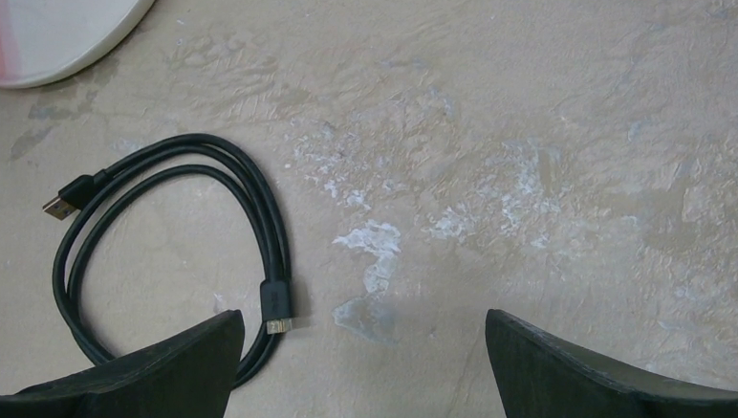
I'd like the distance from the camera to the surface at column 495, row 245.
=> Somewhere near 7.7 inches.
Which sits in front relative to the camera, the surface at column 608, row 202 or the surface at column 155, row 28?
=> The surface at column 608, row 202 is in front.
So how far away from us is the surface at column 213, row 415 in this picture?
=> The surface at column 213, row 415 sits about 4.5 inches away.
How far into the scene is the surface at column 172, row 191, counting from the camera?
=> It's about 9.2 inches away.
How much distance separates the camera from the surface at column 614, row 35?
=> 7.9 inches from the camera.
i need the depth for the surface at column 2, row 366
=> Somewhere near 9.3 inches.
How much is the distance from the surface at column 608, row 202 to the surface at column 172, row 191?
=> Straight line: 8.9 inches.
